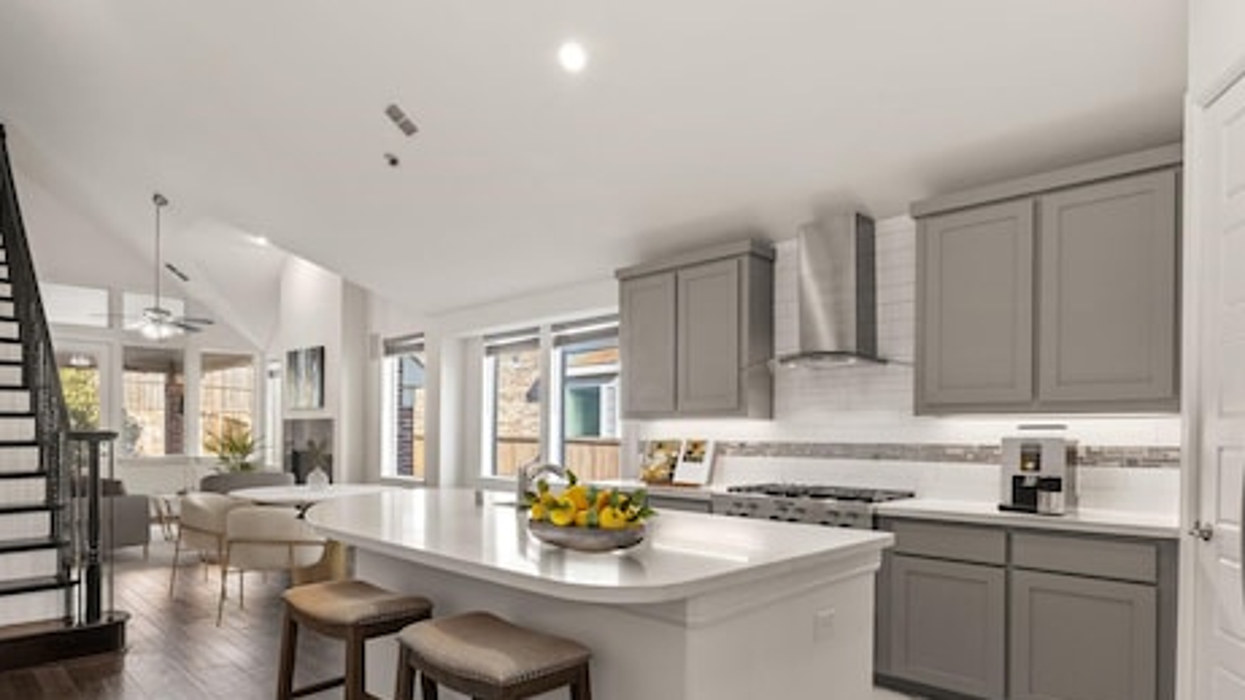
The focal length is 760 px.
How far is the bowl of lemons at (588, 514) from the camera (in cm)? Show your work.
Opposite edges: (522, 495), (650, 522)
Real span: about 34.3 cm
Span in the image = sqrt((650 - 522)^2 + (522 - 495)^2) = 131 px
Distance from the camera = focal length * real span / span in the image = 760 * 34.3 / 131 = 199.0 cm
